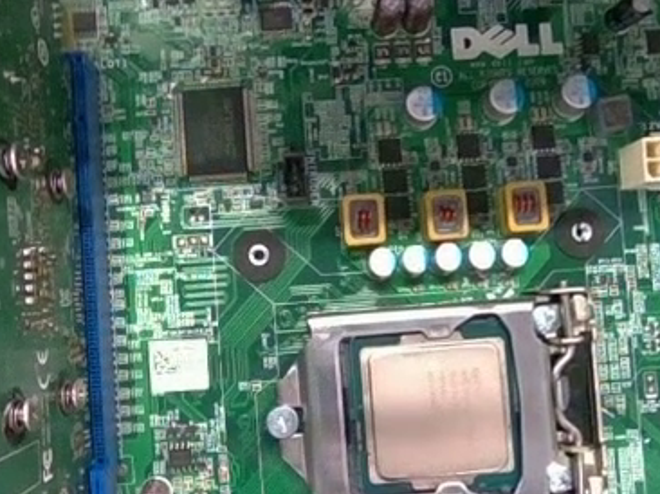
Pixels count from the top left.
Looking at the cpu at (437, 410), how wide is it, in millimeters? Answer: 32 millimeters
